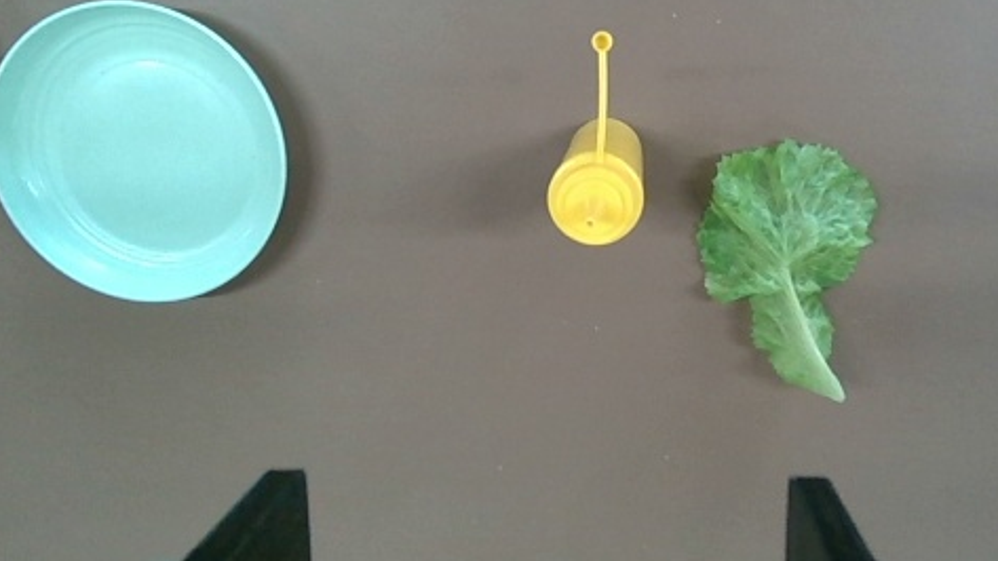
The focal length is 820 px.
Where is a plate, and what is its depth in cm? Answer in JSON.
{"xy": [131, 129], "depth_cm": 54.3}
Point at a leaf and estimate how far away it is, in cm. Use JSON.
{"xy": [783, 235], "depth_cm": 52.8}
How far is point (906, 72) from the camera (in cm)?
52.3
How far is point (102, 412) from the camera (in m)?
0.59
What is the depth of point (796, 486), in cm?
14.2
